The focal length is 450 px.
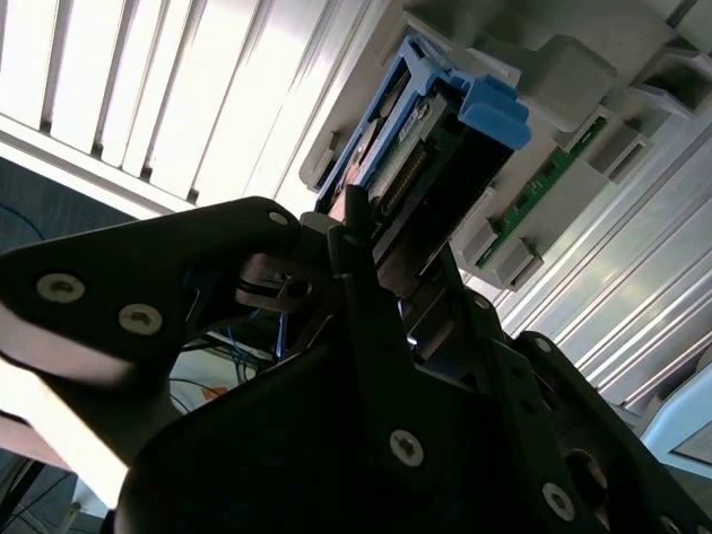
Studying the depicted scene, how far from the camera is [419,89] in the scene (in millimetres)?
150

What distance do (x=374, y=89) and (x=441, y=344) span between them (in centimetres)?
23.8

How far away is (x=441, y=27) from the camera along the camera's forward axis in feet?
0.94

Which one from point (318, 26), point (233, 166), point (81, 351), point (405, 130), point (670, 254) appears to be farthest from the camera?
point (670, 254)

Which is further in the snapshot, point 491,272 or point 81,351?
point 491,272

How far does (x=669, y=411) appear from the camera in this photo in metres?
0.41

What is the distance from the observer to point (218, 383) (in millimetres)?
1455

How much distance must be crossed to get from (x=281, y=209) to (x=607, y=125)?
0.29 meters

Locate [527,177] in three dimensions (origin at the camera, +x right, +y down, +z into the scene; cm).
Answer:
(13.0, -6.8, 33.8)

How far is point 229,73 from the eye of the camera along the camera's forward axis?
31.7cm

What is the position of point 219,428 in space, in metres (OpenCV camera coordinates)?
(-0.020, 0.023, 0.064)

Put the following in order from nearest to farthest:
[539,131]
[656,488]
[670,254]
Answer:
[656,488] < [539,131] < [670,254]

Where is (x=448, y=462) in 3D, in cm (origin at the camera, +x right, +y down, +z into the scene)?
(1.5, 3.2, 7.4)

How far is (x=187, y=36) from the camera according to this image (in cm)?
30.5

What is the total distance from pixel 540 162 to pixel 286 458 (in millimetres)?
322

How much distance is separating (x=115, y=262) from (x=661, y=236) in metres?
0.41

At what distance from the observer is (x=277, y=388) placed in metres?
0.07

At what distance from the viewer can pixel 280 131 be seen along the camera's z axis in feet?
1.10

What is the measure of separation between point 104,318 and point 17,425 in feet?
0.11

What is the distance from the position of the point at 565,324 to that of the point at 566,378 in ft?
1.12

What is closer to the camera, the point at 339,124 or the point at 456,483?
the point at 456,483

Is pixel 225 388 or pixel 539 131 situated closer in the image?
pixel 539 131

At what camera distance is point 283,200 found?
36.7 centimetres
